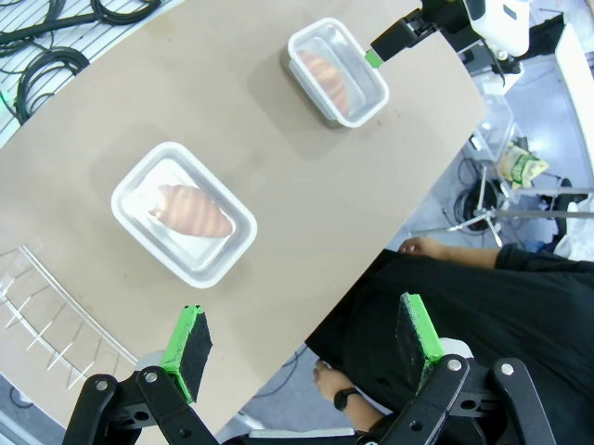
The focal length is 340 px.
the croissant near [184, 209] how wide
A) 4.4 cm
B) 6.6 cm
B

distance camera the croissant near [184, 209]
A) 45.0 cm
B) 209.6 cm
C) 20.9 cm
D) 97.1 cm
A

